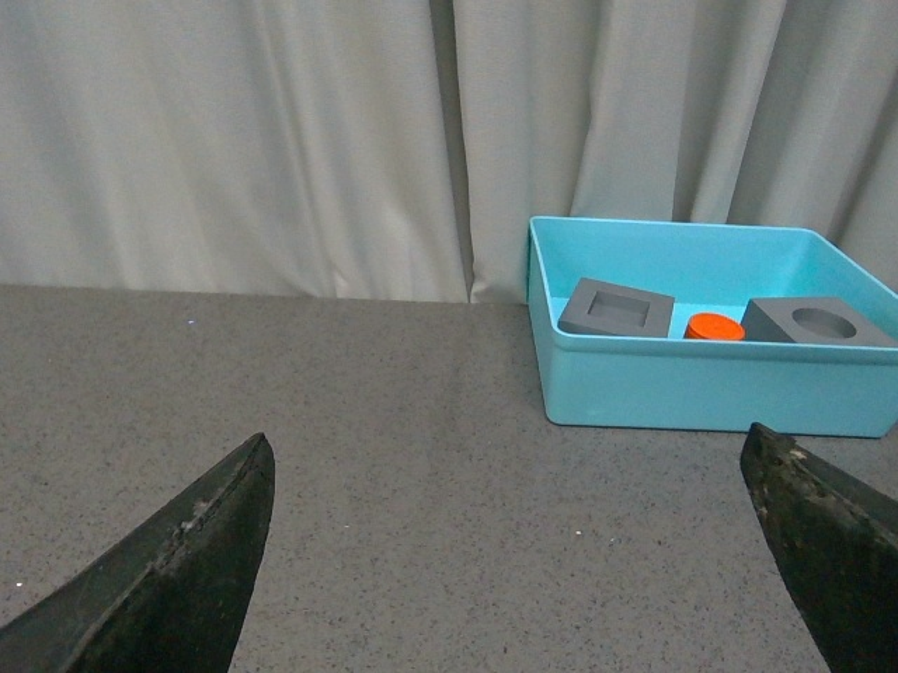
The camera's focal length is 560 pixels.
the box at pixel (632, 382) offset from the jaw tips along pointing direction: 11.7 inches
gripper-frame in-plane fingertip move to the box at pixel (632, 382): 5.5 inches right, 7.3 inches down
